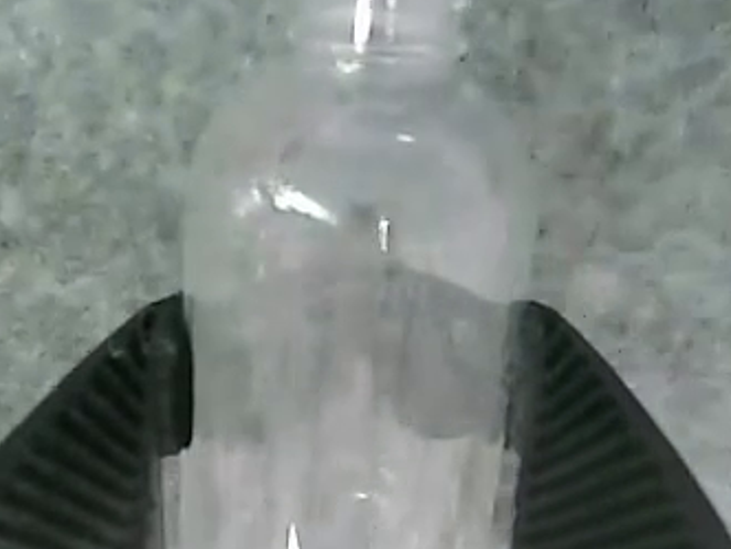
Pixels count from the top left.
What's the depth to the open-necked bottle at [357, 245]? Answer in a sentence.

The distance between the lens and the open-necked bottle at [357, 245] is 13.4 centimeters.

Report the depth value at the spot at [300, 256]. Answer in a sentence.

The spot at [300, 256] appears at a camera distance of 13.4 centimeters.

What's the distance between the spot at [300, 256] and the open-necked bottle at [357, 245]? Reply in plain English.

Straight-line distance, the spot at [300, 256] to the open-necked bottle at [357, 245]: 0.8 centimeters.

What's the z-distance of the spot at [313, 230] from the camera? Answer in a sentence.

The depth of the spot at [313, 230] is 13.3 centimeters.

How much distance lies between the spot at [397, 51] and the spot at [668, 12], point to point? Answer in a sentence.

A string stretched from the spot at [397, 51] to the spot at [668, 12] would measure 4.1 centimeters.

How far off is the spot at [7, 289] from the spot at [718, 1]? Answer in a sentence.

The Euclidean distance from the spot at [718, 1] to the spot at [7, 289] measures 10.9 centimeters.

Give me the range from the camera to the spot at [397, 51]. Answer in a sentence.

From the viewpoint of this photo, the spot at [397, 51] is 12.5 centimeters away.

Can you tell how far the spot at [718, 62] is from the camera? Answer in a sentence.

The spot at [718, 62] appears at a camera distance of 13.9 centimeters.

